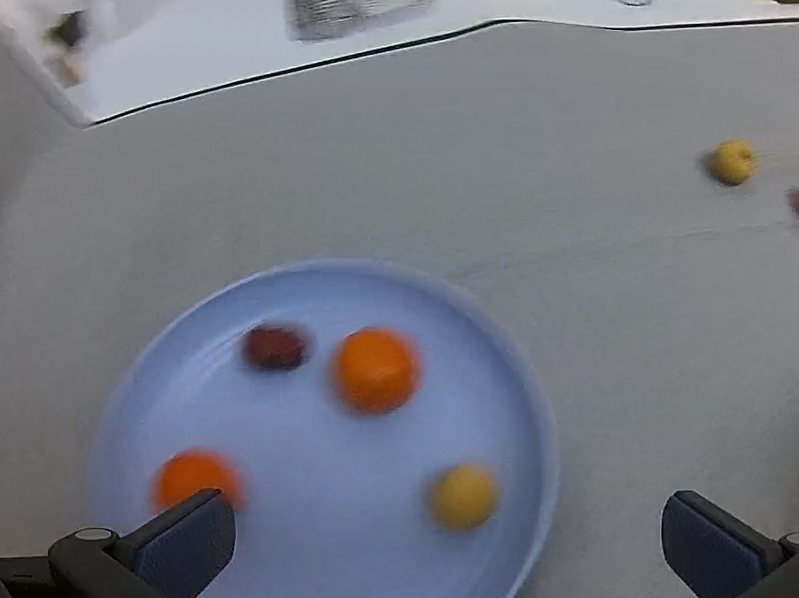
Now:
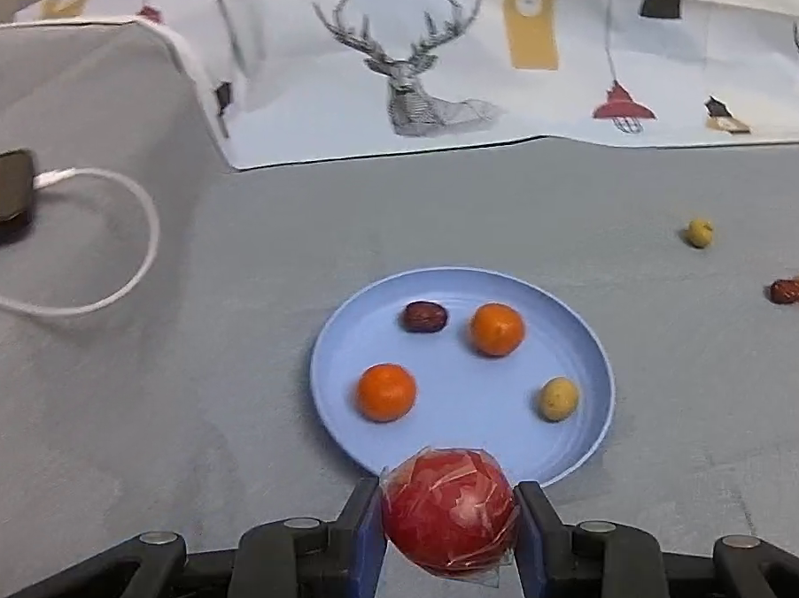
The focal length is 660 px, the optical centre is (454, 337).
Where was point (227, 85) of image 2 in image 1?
[75, 15]
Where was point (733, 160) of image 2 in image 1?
[782, 44]
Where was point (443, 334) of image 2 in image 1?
[300, 377]
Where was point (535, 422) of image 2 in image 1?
[429, 534]
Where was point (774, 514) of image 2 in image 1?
out of view
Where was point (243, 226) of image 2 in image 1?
[76, 211]
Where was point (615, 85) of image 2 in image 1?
out of view
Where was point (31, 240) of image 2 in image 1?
out of view
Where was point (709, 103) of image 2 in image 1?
out of view
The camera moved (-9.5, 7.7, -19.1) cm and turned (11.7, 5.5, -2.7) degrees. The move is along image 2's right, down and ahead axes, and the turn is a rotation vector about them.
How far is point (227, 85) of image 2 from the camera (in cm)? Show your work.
In image 1: (75, 15)
Lens distortion: too large to triangulate
Depth by eye ≈ 62.2 cm
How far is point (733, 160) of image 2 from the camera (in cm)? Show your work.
In image 1: (782, 44)
Lens distortion: too large to triangulate
Depth by eye ≈ 69.7 cm
